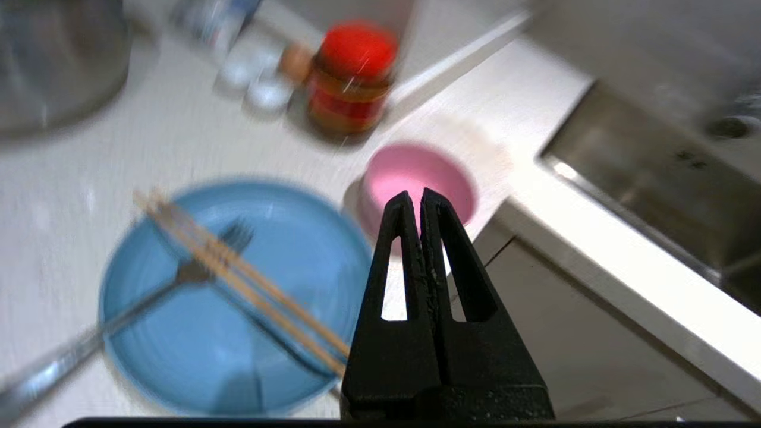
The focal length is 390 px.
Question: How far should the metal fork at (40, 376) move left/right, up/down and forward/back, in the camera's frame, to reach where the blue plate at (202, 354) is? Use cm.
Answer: 9.0 centimeters to the right; 0.4 centimeters up; 3.0 centimeters forward

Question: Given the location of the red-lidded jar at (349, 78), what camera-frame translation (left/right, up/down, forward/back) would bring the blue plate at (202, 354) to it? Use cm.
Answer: 9.8 centimeters to the right; 23.9 centimeters up; 11.1 centimeters forward

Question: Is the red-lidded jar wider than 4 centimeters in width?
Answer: yes

